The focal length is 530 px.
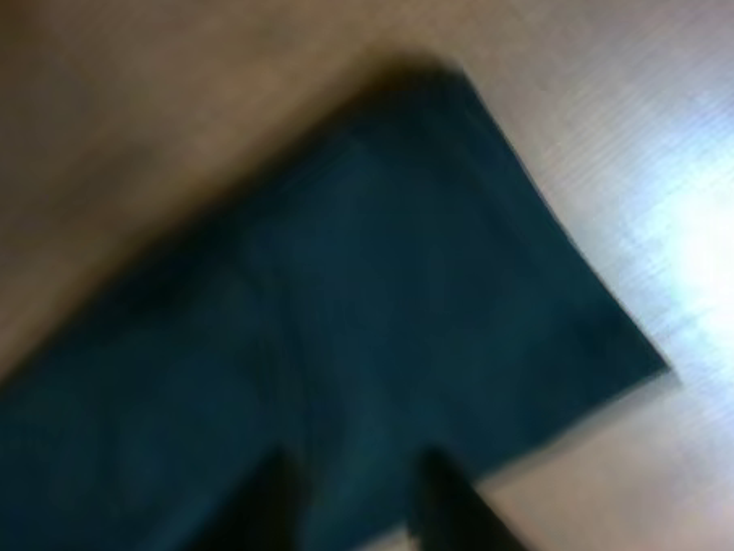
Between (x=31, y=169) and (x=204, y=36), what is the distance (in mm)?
72

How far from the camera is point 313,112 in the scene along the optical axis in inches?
6.12

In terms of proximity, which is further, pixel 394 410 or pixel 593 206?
pixel 394 410

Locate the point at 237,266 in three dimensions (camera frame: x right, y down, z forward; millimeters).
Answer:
(-42, -3, 171)

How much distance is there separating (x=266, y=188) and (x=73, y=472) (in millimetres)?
138

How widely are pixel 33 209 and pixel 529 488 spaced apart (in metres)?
0.198

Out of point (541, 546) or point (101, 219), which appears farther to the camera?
point (541, 546)

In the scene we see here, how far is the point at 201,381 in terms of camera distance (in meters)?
0.185

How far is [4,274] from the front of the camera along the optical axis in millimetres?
176

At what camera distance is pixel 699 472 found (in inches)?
7.37

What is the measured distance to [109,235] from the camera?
17.0cm

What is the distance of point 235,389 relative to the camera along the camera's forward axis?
0.186m

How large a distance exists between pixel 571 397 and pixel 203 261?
0.433ft

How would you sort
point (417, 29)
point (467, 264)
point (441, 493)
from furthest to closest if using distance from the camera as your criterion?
point (467, 264)
point (417, 29)
point (441, 493)

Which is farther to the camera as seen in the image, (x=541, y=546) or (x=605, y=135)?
(x=541, y=546)

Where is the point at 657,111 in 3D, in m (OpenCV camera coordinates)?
(0.083, -0.047, 0.151)

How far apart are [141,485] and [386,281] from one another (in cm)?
12.7

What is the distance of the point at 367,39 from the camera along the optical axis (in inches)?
5.85

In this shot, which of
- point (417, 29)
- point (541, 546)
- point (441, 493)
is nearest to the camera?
point (441, 493)

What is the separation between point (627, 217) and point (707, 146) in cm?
2.9

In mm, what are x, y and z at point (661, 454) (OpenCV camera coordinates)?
(104, 63, 186)

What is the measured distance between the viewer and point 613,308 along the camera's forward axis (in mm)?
170

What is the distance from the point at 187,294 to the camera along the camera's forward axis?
17.5 centimetres
